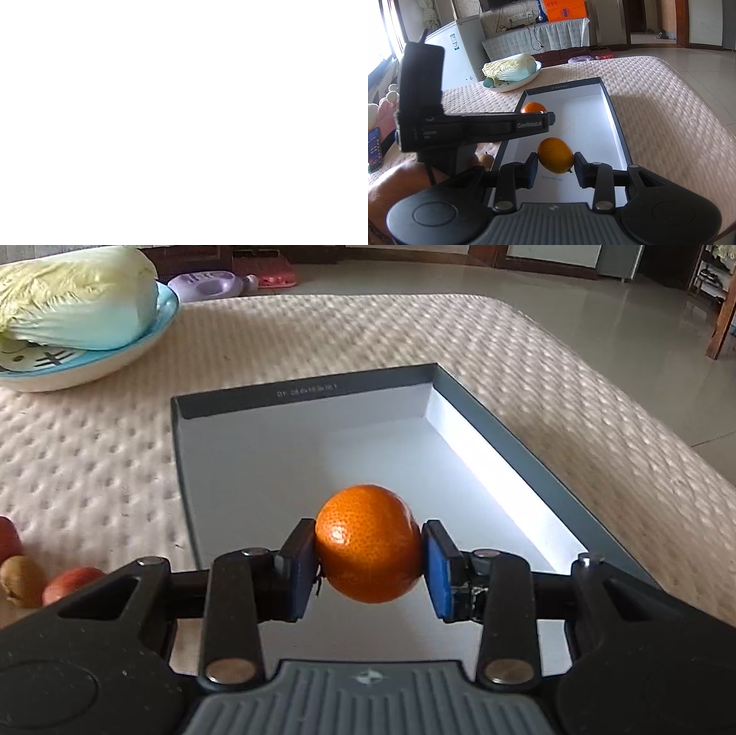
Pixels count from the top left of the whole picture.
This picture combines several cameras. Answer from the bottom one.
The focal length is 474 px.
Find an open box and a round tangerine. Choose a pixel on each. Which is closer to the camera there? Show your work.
Open box: at (310, 398), depth: about 28.1 cm
Round tangerine: at (368, 543), depth: about 12.7 cm
Depths: 12.7 < 28.1
Closer to the camera: round tangerine
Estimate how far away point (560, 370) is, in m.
0.43
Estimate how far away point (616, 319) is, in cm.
228.5
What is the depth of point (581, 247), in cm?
268.4
